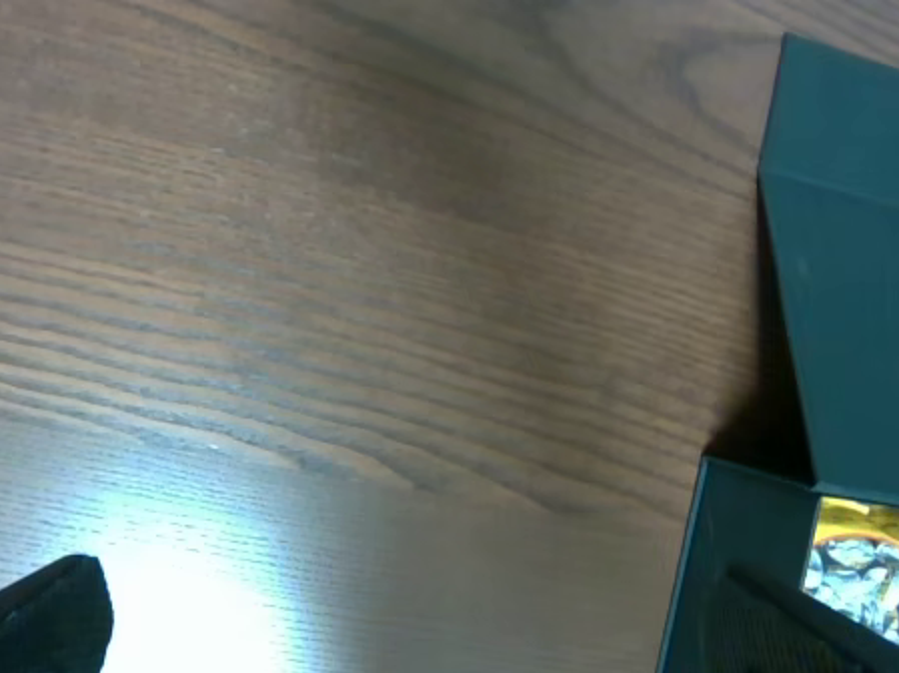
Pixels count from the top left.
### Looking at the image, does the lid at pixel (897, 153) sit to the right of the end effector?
Yes

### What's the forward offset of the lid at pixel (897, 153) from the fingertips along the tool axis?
Approximately 32.6 cm

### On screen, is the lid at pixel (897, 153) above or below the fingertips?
Above

